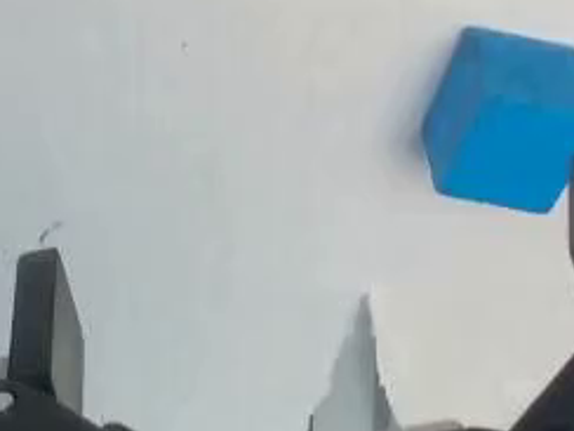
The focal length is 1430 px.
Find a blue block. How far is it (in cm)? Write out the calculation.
Pixel: (509, 118)
Edges: (494, 206), (528, 35)
Size in pixels = √((528 − 494)² + (206 − 35)²) = 174 px
Real size ≈ 6.9 cm
Depth = focal length × real size ÷ size in pixels = 1430 × 6.9 ÷ 174 = 56.7 cm
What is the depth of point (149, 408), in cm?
74.5
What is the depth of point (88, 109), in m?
0.613
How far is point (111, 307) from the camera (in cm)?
69.5
